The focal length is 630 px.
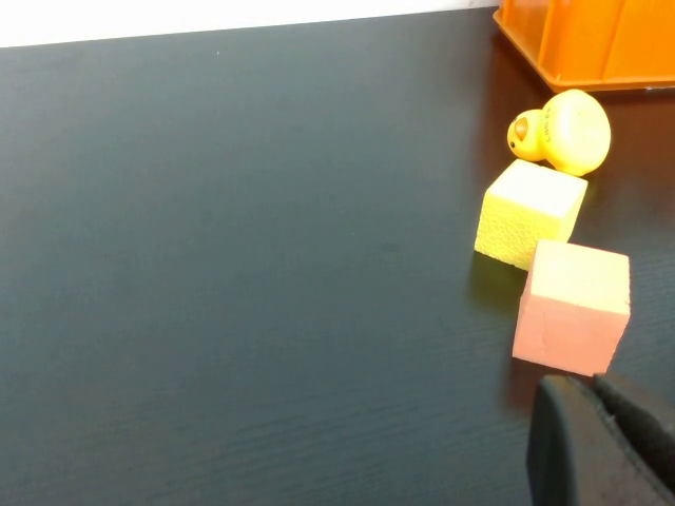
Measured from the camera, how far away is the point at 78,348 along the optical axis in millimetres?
254

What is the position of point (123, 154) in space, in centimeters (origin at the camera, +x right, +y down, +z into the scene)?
(-12.4, -5.8, 36.6)

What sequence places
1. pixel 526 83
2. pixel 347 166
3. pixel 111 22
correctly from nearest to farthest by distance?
pixel 347 166 → pixel 526 83 → pixel 111 22

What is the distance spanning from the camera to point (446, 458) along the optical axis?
0.21 m

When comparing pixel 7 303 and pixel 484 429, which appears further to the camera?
pixel 7 303

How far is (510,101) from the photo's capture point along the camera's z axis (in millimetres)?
406

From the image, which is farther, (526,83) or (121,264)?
(526,83)

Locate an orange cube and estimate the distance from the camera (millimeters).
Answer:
(572, 306), 224 millimeters

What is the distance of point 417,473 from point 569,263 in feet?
0.32

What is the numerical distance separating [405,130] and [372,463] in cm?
22.5

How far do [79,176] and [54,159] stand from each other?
0.087 ft

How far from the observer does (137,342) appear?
0.26m

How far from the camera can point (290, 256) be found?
29.4 cm

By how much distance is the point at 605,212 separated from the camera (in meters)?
0.32

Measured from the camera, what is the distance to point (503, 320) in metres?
0.26

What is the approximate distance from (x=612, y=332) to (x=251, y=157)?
0.22 meters

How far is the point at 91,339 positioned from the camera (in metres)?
0.26

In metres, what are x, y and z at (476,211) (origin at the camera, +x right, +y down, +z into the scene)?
(0.069, -0.022, 0.319)
